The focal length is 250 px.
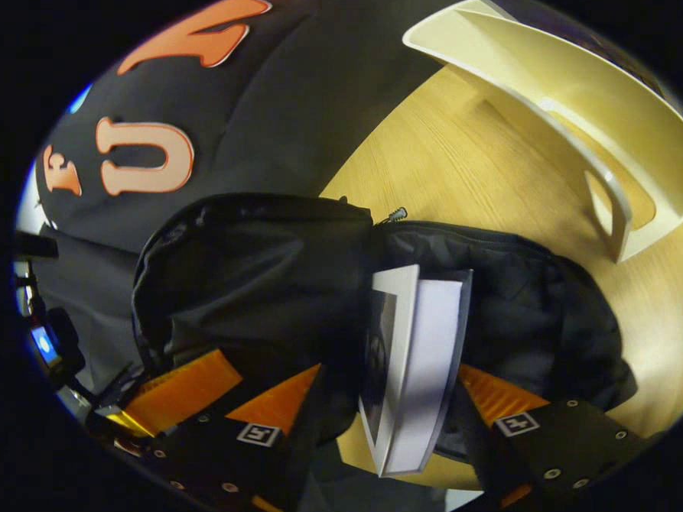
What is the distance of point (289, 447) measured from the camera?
0.06m

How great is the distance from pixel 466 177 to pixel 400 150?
7.16 inches

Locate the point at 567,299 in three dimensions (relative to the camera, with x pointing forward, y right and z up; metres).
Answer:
(0.125, 0.169, -0.036)

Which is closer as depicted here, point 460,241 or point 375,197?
point 460,241

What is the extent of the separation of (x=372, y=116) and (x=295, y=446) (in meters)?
0.60

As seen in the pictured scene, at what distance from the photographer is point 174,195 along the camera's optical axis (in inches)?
21.30

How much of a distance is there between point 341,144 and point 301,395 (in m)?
0.57

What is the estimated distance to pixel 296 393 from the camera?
10.9cm

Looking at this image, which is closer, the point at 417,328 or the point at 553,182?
the point at 417,328

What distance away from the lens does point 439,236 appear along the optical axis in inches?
9.72

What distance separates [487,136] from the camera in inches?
9.56

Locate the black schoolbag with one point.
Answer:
[248, 276]

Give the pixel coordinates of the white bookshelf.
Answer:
(616,138)

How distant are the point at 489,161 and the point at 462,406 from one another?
29.1 cm

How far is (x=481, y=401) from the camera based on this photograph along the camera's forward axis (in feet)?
0.26

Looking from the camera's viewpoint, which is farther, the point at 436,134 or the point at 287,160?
the point at 287,160

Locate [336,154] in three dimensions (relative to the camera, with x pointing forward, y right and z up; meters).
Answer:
(0.566, -0.018, 0.285)

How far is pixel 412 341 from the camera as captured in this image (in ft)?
0.30

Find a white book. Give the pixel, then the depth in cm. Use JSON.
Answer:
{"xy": [417, 367], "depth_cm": 9.1}

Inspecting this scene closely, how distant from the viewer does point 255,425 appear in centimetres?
6.8
